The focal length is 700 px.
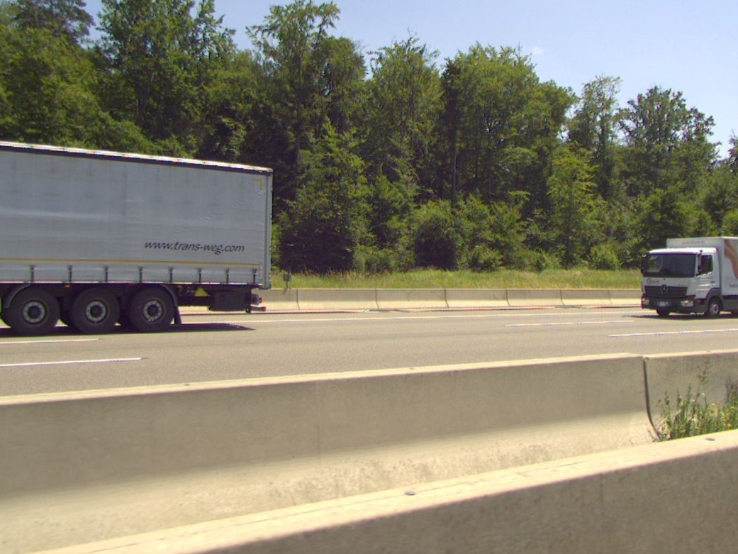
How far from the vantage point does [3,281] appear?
1497cm

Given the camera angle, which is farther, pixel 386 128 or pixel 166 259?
pixel 386 128

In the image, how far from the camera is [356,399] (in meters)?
4.24

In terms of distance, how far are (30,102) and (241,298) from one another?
30073mm

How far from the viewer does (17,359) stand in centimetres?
1056

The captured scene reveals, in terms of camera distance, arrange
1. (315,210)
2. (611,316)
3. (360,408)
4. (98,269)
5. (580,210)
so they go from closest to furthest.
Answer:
(360,408) < (98,269) < (315,210) < (611,316) < (580,210)

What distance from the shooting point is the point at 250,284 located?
1810 centimetres

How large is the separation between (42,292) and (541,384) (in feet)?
44.0

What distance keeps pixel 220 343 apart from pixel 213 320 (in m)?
3.83

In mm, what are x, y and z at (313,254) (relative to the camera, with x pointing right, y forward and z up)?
(-1499, 18702, 589)

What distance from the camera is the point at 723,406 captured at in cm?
584

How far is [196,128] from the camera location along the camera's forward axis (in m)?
69.6

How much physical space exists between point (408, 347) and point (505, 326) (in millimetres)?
6320

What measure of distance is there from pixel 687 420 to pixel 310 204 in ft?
46.1

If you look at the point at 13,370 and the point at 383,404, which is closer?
the point at 383,404

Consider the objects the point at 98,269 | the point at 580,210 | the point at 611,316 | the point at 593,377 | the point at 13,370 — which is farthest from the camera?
the point at 580,210

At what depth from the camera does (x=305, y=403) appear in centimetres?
401

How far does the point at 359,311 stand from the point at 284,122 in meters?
50.1

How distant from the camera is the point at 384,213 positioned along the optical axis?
197 feet

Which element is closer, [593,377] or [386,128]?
[593,377]

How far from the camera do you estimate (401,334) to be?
52.4ft

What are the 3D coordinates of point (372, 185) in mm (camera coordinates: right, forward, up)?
(228, 59867, 7545)

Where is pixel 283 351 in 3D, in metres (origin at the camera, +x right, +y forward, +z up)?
(-1.51, 12.16, -1.25)
